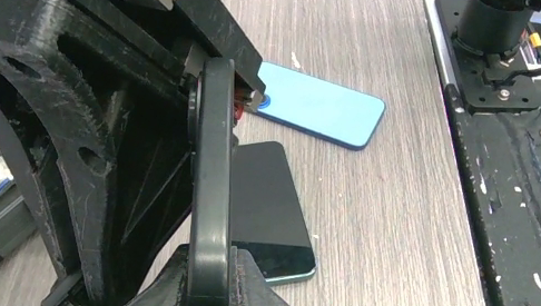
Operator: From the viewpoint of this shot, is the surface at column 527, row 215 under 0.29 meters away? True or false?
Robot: False
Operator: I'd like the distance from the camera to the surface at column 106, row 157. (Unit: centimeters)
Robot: 11.5
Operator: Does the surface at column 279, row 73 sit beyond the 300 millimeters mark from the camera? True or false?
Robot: True
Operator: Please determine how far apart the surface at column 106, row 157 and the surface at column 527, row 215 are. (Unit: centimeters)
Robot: 41.1
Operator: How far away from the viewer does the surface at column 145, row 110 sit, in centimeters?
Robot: 13.6
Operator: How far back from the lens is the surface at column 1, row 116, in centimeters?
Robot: 12.3
